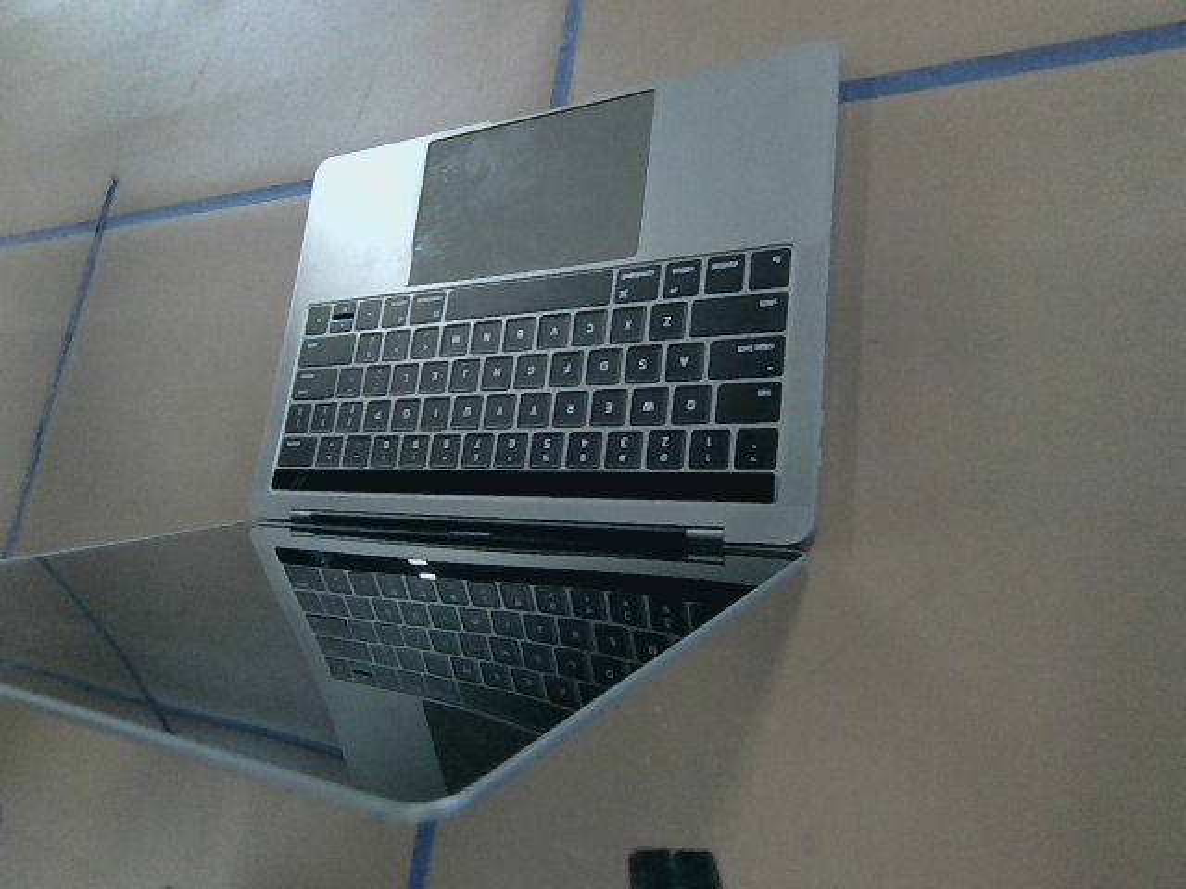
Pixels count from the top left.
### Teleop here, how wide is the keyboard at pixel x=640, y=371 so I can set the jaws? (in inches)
Approx. 4.0 inches

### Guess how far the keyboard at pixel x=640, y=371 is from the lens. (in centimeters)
Approx. 35.9 centimeters

